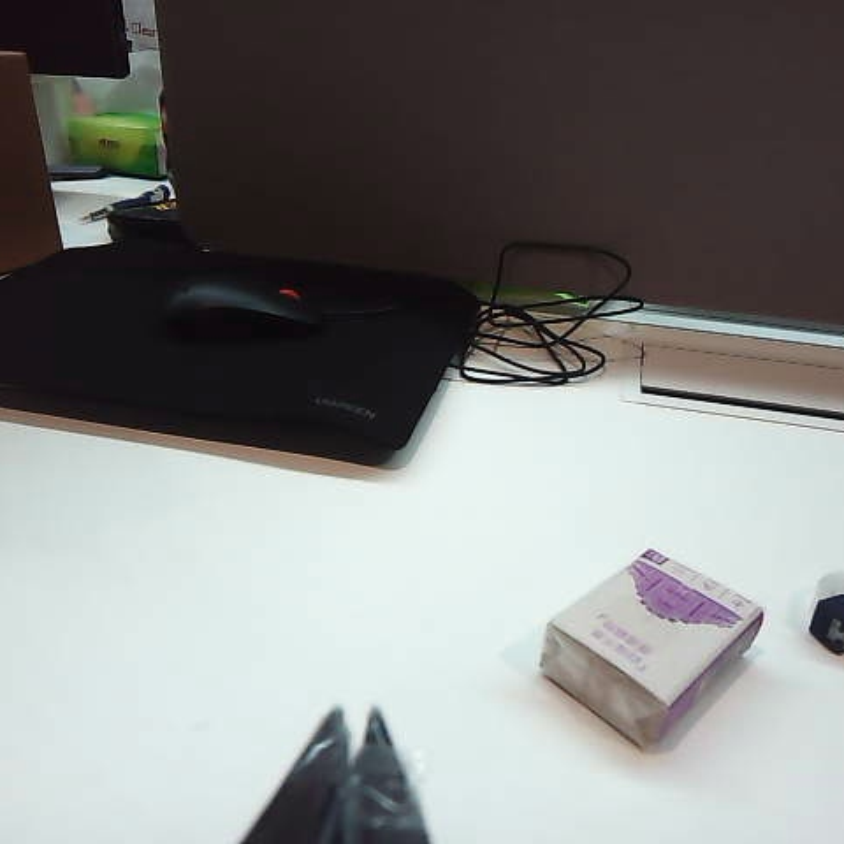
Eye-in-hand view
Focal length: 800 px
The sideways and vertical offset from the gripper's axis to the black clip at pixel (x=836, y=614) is 175mm right and 153mm down.
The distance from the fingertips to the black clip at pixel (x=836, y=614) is 301mm.
